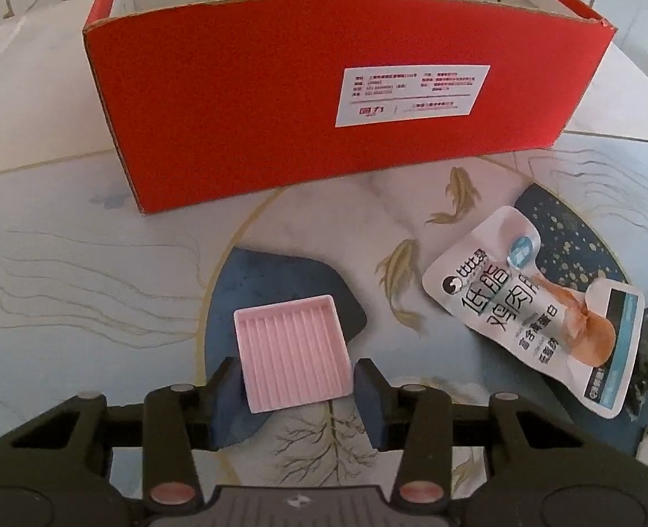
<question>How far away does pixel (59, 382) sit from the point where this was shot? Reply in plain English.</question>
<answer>Looks like 15.5 centimetres.</answer>
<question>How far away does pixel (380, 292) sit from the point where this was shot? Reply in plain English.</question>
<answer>Looks like 19.6 centimetres.</answer>
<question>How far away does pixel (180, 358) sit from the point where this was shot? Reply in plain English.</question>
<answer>Looks like 16.9 centimetres.</answer>
